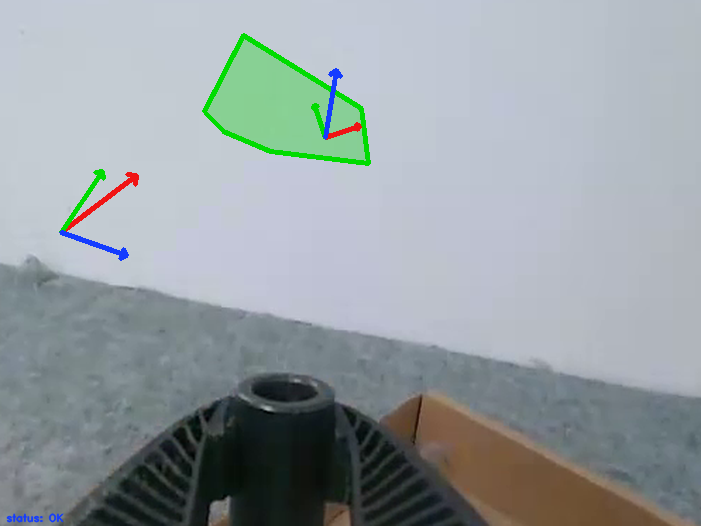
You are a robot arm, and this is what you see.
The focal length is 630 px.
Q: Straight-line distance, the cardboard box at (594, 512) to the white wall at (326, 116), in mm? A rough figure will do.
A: 295 mm
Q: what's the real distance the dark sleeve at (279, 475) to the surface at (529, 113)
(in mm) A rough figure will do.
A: 342 mm
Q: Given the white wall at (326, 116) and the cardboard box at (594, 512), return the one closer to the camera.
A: the cardboard box
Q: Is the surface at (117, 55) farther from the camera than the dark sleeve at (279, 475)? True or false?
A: true
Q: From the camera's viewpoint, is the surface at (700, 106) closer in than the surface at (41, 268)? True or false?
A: true
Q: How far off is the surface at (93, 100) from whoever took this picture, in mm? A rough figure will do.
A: 500 mm
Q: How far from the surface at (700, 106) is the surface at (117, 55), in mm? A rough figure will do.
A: 395 mm
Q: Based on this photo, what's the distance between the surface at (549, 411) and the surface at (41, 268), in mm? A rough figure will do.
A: 450 mm
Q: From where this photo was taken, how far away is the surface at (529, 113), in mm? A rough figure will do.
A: 405 mm
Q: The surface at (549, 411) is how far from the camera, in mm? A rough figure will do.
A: 419 mm
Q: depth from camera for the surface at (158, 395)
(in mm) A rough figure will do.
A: 396 mm
